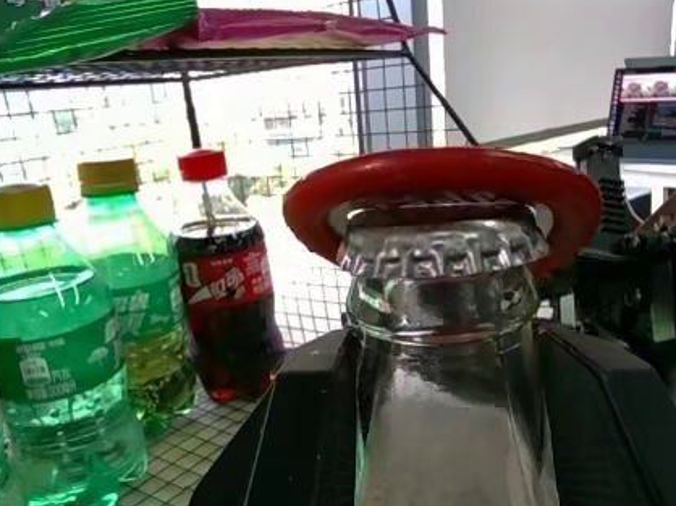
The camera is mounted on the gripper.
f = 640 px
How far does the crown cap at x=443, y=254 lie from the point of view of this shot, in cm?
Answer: 8.5cm
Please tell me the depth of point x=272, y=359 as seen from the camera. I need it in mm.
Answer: 442mm
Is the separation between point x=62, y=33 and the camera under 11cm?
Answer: No
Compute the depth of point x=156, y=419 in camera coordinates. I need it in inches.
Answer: 15.5in
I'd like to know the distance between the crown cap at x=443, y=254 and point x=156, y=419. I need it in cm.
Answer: 34.9cm
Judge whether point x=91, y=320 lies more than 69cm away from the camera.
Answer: No
